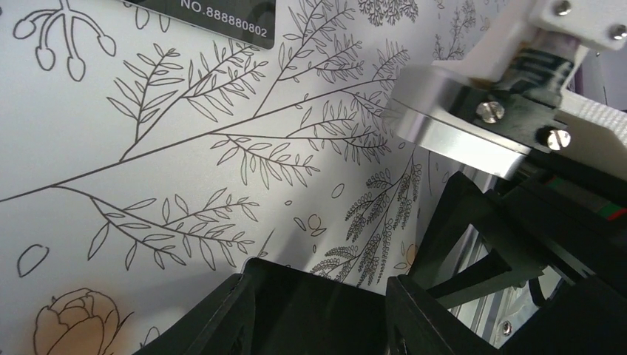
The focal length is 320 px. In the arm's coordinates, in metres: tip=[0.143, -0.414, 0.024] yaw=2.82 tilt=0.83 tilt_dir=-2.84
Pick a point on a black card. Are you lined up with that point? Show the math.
Black card: pixel (240, 18)
Where the gripper would land, going straight down: (284, 278)
Offset right in the image ≈ -0.017 m
Offset up in the image ≈ 0.083 m
Image right, in the arm's axes = (cos(yaw), sin(yaw)) = (cos(2.82), sin(2.82)) = (-0.949, 0.316)
Image up, in the arm's axes = (-sin(yaw), cos(yaw)) = (-0.316, -0.949)
Move = offset right × image right + offset up × image up = -0.017 × (-0.949, 0.316) + 0.083 × (-0.316, -0.949) = (-0.010, -0.084) m
New position = tip + move = (0.143, -0.414) + (-0.010, -0.084) = (0.133, -0.498) m
Length of the move = √((-0.010)² + (-0.084)²) = 0.085 m
Lined up (within 0.02 m)? 0.085 ≥ 0.02, so no
